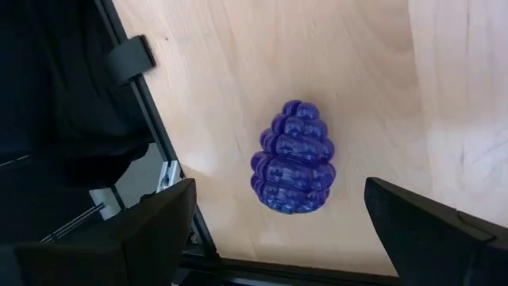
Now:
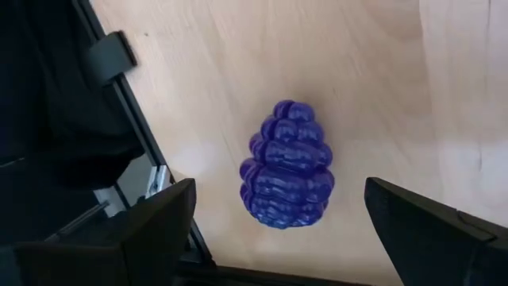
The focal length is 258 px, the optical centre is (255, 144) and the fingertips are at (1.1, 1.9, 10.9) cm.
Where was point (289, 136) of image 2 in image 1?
[296, 131]
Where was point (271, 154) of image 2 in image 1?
[281, 147]
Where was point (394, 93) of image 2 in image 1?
[389, 95]
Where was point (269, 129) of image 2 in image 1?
[279, 125]
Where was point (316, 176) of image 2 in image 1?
[320, 167]
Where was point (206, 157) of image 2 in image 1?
[216, 153]
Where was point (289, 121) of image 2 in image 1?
[297, 118]
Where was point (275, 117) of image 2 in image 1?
[285, 115]
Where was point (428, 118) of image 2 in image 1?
[418, 117]
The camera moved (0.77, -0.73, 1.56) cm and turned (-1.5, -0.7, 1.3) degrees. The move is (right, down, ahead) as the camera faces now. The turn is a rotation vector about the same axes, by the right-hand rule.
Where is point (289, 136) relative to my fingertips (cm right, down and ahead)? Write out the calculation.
Match in image 1: (296, 131)
Lens distortion: small
With the camera's turn undone = (296, 131) rotated by (1.5, 0.7, -1.3) degrees = (299, 123)
Disparity in y = 123 - 136 = -13 px
Pixels from centre = 123 - 144 = -21 px
Depth = (focal length × move down - pixels from centre × move ahead) / disparity = (258 × (-0.73) - (-21) × 1.56) / (-13) = (-188.34 - (-32.76)) / (-13) = -155.58 / (-13) = 12.0 cm
Right of the camera = (x - centre x) × depth / focal length = (289 - 255) × 12.0 / 258 = 1.6 cm
Down from the camera = (y - centre y) × depth / focal length = (136 - 144) × 12.0 / 258 = -0.4 cm
Offset = (right, down, depth) - fingertips = (1.6, -0.4, 12.0) - (1.1, 1.9, 10.9) = (0.5, -2.3, 1.1) cm
Between the fingers? no
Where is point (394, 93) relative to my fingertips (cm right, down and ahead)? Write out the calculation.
Match in image 1: (389, 95)
Lens distortion: small
With the camera's turn undone = (389, 95) rotated by (1.5, 0.7, -1.3) degrees = (393, 85)
Disparity in y = 85 - 93 = -8 px, too small to triangulate
Depth ≈ 11.7 cm
Right of the camera = (x - centre x) × depth / focal length = (394 - 255) × 11.7 / 258 = 6.3 cm
Down from the camera = (y - centre y) × depth / focal length = (93 - 144) × 11.7 / 258 = -2.3 cm
Offset = (right, down, depth) - fingertips = (6.3, -2.3, 11.7) - (1.1, 1.9, 10.9) = (5.2, -4.2, 0.8) cm
Between the fingers? no
